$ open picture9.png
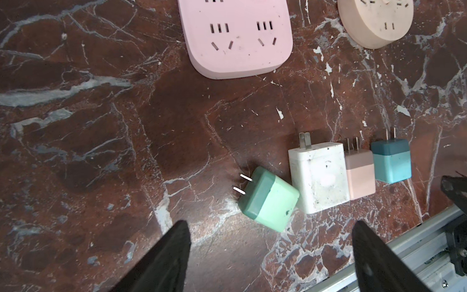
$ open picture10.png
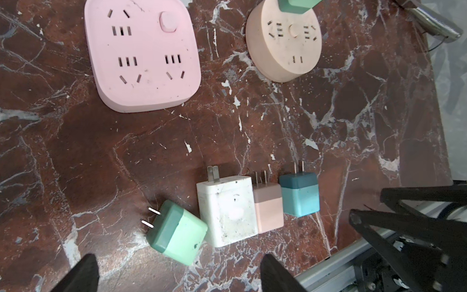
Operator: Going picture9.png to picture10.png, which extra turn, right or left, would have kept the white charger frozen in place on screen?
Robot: left
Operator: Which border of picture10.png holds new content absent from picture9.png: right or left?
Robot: right
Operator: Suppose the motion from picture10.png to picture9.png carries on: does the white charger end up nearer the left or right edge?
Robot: right
